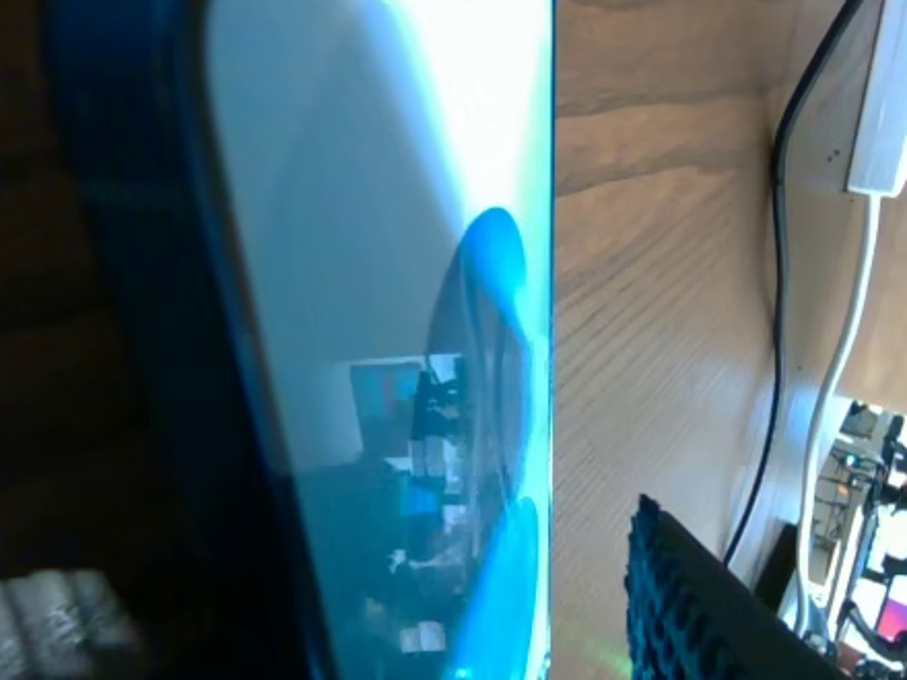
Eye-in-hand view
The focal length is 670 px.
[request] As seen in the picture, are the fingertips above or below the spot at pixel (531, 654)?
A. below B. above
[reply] B
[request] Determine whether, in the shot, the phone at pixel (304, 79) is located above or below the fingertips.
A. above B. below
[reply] A
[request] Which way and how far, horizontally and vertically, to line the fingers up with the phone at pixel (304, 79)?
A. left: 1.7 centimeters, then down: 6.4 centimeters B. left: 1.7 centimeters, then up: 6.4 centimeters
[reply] B
